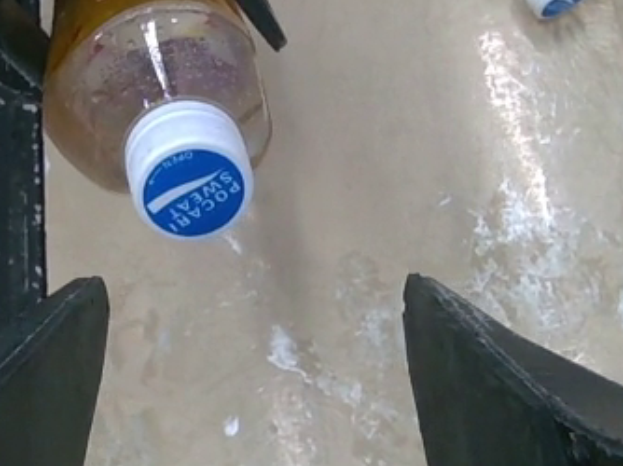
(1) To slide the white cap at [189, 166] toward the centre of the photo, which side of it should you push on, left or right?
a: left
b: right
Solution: a
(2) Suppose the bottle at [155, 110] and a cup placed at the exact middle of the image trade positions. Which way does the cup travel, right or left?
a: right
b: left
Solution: b
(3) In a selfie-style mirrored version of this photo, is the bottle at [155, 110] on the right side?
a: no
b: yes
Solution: b
